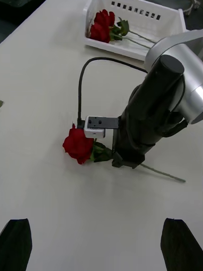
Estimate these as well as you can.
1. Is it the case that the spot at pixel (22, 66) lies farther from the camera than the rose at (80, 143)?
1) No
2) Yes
2)
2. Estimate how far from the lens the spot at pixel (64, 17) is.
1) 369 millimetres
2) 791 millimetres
2)
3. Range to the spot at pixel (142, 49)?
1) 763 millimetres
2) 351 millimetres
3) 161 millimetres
1)
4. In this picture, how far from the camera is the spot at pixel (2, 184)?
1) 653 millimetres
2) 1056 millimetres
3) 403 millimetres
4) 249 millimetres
3)
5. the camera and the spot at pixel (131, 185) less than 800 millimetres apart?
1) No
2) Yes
2)
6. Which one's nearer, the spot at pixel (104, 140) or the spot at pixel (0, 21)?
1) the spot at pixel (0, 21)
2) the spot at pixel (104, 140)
2)
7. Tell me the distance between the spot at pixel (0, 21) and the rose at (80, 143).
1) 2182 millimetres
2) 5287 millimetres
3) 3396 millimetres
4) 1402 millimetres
1)
